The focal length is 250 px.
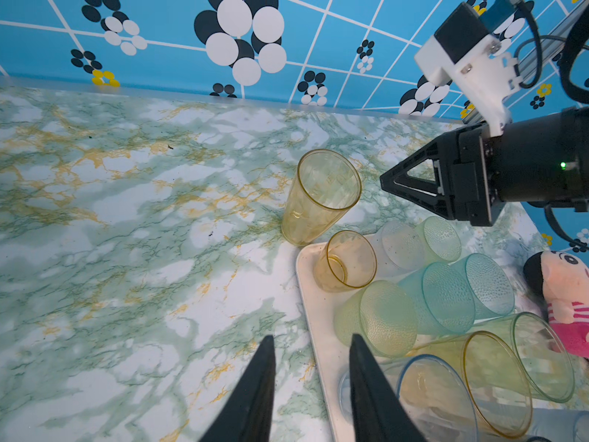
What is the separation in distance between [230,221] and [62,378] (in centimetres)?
22.8

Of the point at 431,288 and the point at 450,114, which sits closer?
the point at 431,288

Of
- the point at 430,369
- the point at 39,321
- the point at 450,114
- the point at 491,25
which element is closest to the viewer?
the point at 491,25

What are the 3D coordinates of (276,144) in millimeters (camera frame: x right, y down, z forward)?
(-32, -141, 475)

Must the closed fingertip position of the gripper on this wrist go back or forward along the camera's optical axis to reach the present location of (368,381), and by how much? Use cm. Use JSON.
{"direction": "back", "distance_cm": 2.6}

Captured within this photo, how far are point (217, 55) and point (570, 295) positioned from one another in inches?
30.54

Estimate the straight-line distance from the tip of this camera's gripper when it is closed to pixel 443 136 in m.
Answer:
0.174

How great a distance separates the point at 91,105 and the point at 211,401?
1.429 feet

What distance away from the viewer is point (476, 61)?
0.559 feet

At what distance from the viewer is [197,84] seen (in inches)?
18.98

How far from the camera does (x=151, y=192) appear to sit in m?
0.372

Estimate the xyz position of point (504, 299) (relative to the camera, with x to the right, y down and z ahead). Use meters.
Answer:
(0.279, 0.097, 0.315)

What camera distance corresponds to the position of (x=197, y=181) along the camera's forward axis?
0.399 meters

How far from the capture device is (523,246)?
1.817 feet

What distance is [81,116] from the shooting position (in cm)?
39.0

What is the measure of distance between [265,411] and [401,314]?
0.815ft

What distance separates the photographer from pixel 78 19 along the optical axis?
36.3 centimetres

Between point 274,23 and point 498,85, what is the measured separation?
1.270ft

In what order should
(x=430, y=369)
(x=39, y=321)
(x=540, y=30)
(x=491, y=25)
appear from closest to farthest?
(x=491, y=25) < (x=430, y=369) < (x=39, y=321) < (x=540, y=30)

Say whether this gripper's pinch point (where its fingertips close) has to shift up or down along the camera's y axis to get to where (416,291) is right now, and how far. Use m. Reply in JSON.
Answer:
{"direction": "down", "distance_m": 0.034}

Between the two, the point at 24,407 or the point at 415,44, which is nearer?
the point at 24,407

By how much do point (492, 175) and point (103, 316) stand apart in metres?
0.403

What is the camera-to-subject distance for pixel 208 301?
1.097 feet

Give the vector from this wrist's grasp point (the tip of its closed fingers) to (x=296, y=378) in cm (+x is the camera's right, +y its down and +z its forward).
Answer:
(-0.1, 14.0, 22.8)

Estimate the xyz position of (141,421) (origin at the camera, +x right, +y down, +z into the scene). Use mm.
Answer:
(-153, 187, 275)

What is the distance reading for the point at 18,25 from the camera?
358 millimetres

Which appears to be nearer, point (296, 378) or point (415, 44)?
point (296, 378)
